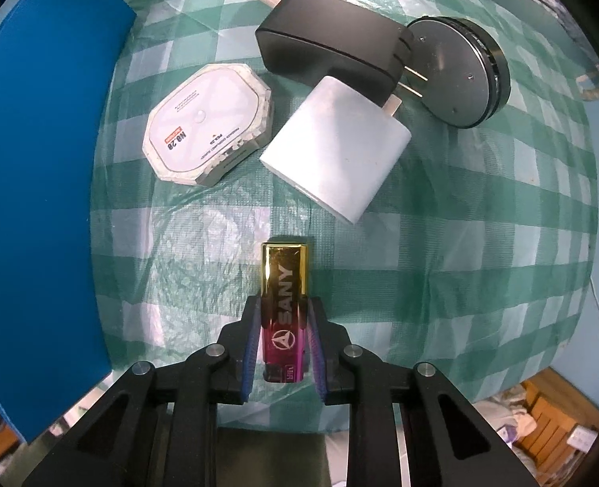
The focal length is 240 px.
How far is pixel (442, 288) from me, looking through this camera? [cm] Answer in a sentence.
Pixel (442, 288) lies at roughly 12 centimetres from the camera.
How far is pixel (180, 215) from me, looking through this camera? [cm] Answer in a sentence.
Pixel (180, 215) lies at roughly 12 centimetres from the camera.
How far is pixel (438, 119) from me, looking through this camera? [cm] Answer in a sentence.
Pixel (438, 119) lies at roughly 11 centimetres from the camera.
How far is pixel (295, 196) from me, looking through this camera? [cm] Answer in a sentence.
Pixel (295, 196) lies at roughly 12 centimetres from the camera.
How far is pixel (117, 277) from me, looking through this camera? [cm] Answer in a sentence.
Pixel (117, 277) lies at roughly 13 centimetres from the camera.
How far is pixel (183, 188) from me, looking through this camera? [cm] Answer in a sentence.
Pixel (183, 188) lies at roughly 12 centimetres from the camera.
